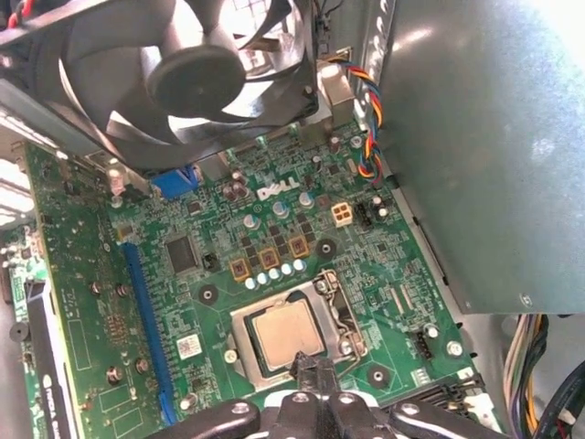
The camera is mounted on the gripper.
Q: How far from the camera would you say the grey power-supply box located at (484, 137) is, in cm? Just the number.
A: 12.5
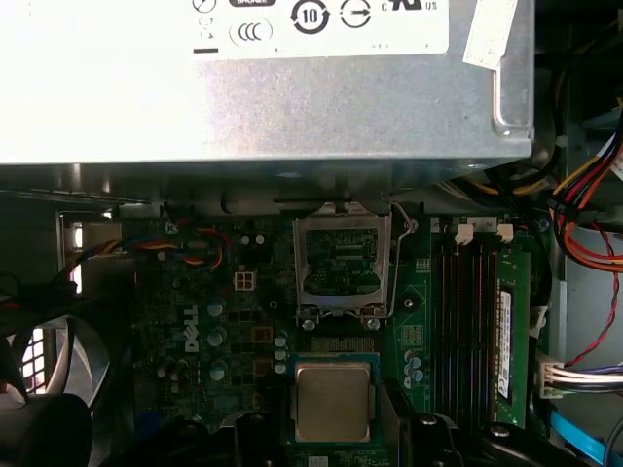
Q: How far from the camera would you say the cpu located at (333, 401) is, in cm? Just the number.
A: 15.2
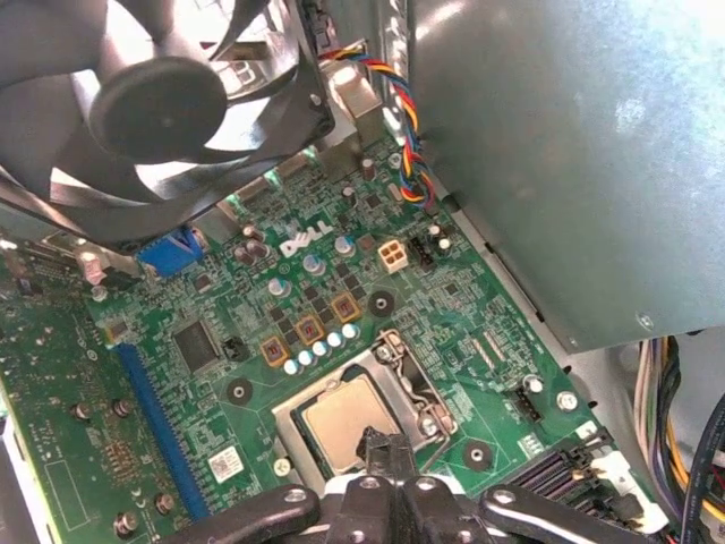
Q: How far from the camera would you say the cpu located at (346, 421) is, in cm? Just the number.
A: 19.2
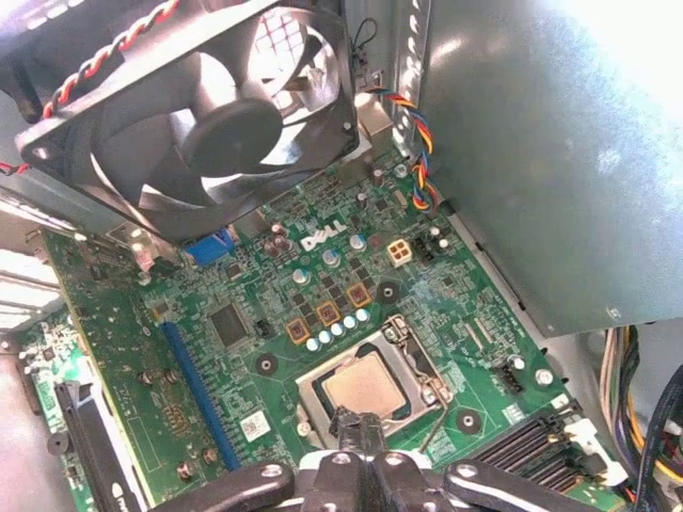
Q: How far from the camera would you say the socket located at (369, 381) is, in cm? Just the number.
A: 21.5
